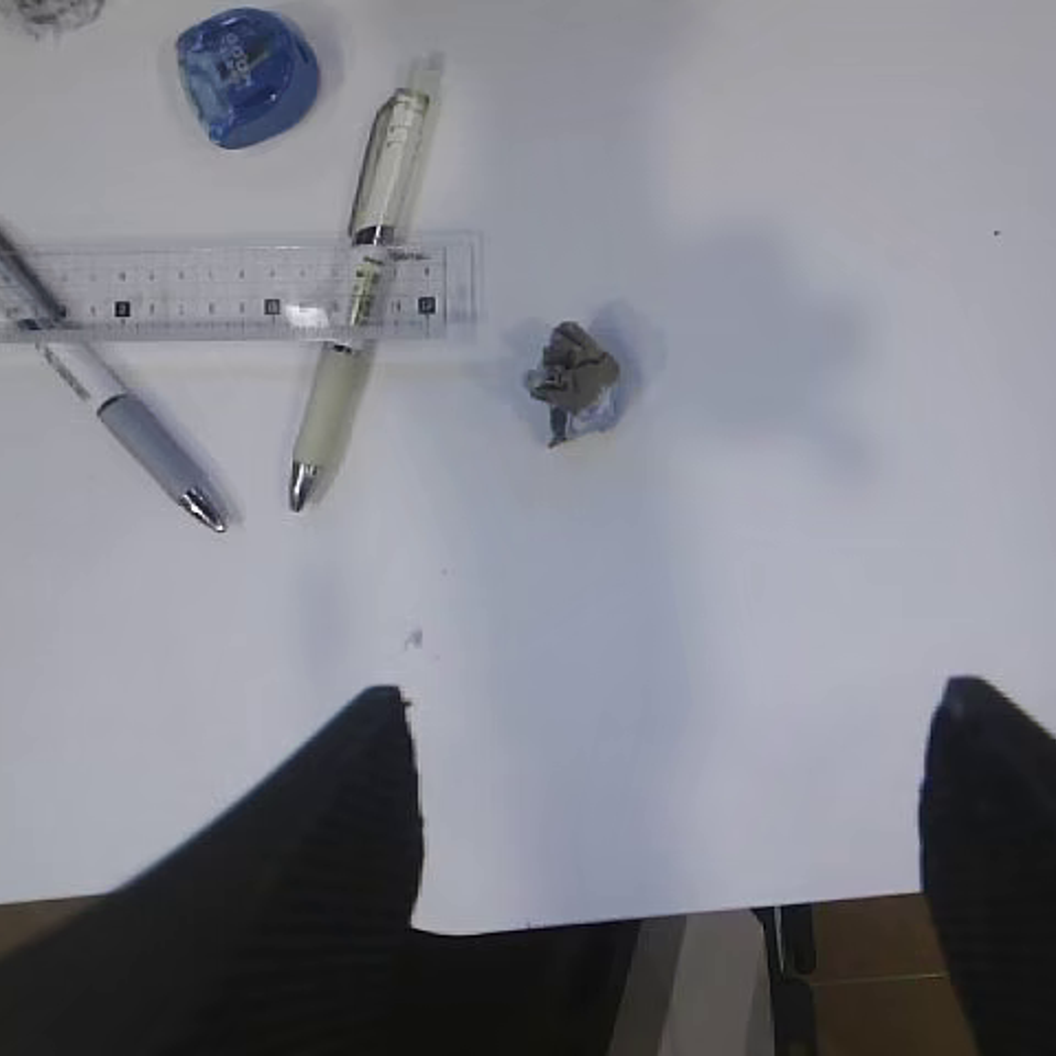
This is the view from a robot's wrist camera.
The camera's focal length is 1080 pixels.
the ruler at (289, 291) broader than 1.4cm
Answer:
yes
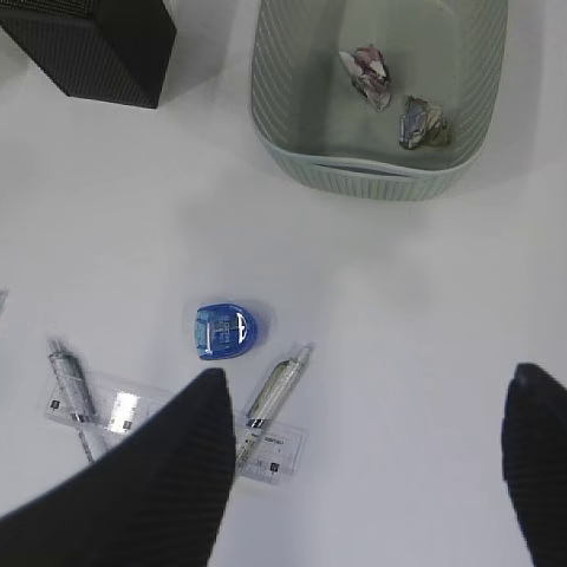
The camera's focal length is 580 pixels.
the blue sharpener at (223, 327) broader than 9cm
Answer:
no
